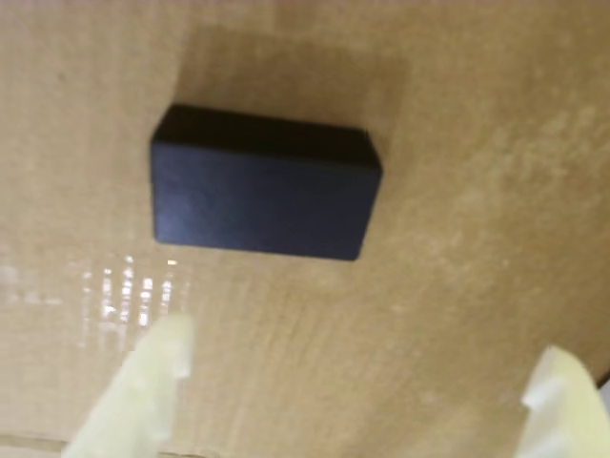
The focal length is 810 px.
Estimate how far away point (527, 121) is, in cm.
13.8
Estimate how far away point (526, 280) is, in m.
0.164
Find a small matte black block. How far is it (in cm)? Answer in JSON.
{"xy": [262, 196], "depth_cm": 12.4}
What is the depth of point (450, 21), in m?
0.126
